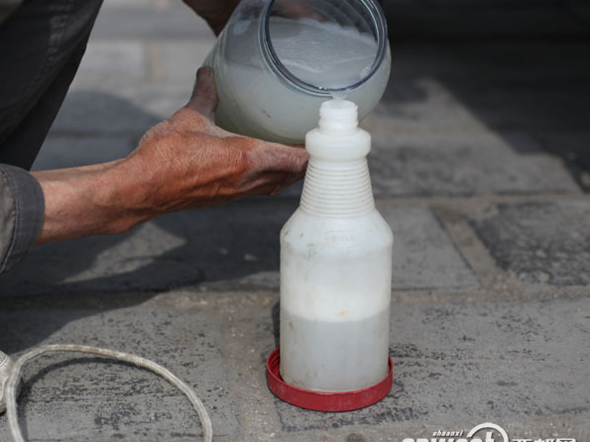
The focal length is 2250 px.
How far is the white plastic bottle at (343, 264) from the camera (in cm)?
178.9
